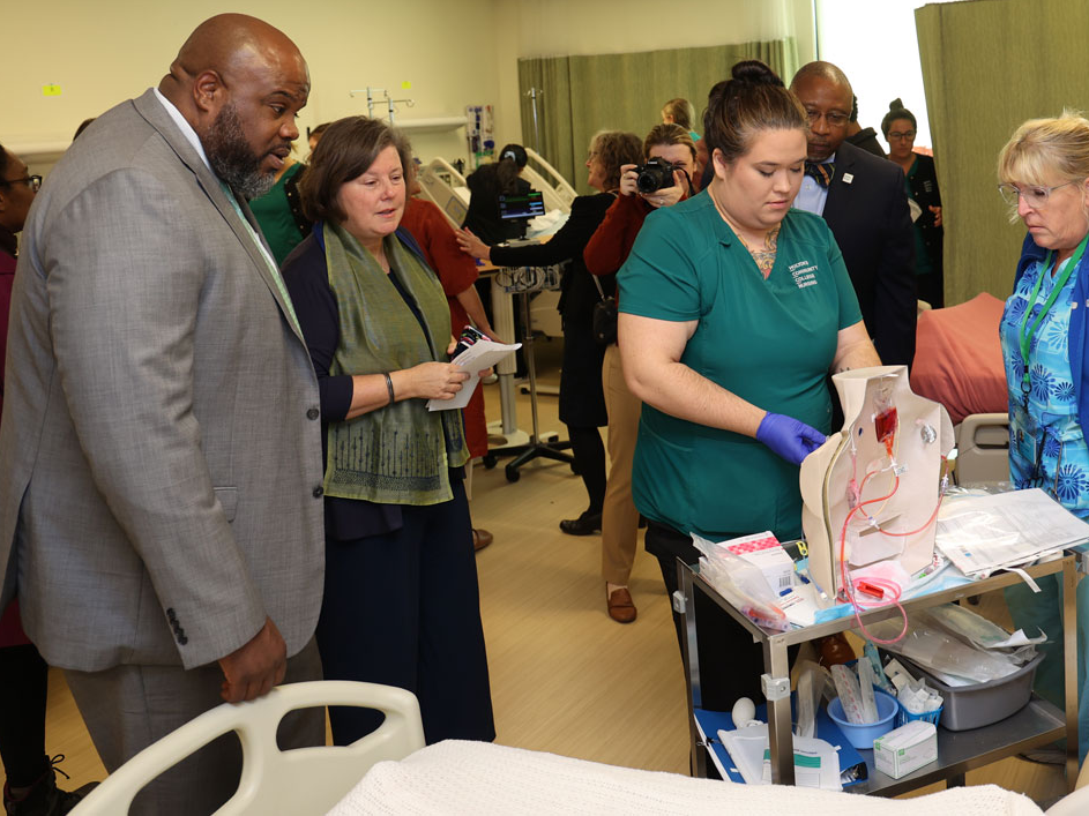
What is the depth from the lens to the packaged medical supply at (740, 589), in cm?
170.9
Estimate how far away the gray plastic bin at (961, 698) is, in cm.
193.0
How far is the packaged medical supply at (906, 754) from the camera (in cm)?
181.6
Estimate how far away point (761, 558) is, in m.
1.773
